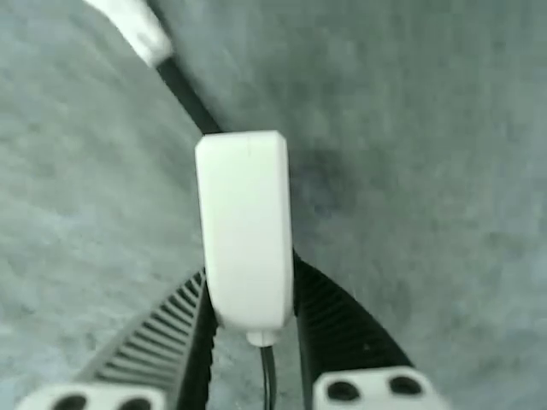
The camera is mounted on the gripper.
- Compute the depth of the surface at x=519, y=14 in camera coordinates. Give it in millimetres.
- Measured from the camera, the surface at x=519, y=14 is 90 millimetres away.
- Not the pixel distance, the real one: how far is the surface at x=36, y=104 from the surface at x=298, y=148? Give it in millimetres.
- The surface at x=36, y=104 and the surface at x=298, y=148 sit about 74 millimetres from each other.
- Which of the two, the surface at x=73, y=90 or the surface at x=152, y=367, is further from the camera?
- When the surface at x=73, y=90 and the surface at x=152, y=367 are compared by camera distance, the farther is the surface at x=73, y=90.
